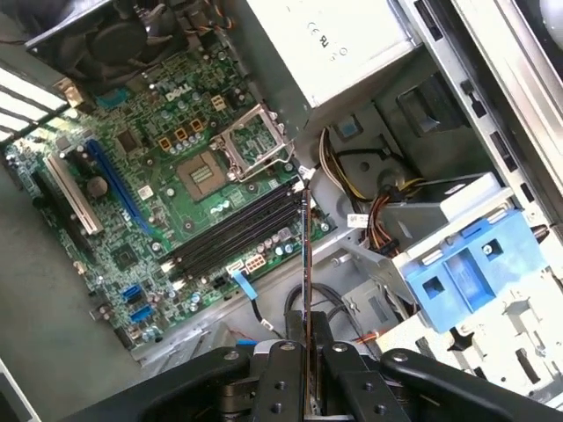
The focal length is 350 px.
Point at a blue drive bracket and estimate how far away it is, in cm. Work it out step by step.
Location: (466, 263)
Endpoints: (419, 303), (530, 233)
Apparent span = √((530 - 419)² + (303 - 233)²) = 131 px
True span ≈ 8.1 cm
Distance = focal length · true span / apparent span = 350 · 8.1 / 131 = 21.6 cm
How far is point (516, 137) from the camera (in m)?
0.208
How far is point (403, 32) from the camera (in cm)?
21.7
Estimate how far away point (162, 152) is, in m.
0.351
